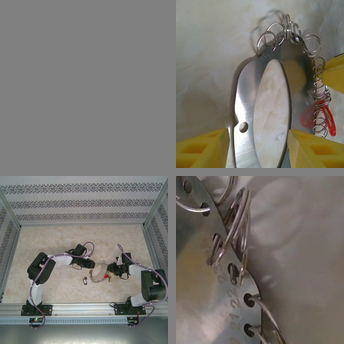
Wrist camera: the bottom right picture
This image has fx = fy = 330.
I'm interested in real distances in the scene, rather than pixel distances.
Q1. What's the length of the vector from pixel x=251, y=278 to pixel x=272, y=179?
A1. About 2.9 cm.

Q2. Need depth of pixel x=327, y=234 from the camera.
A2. About 7.9 cm.

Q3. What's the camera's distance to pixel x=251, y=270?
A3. About 9.8 cm.

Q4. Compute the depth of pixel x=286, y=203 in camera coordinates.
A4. About 8.4 cm.

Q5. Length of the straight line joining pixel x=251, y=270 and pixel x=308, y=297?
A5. About 2.0 cm.

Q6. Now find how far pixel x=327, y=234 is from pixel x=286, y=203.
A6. About 1.3 cm.

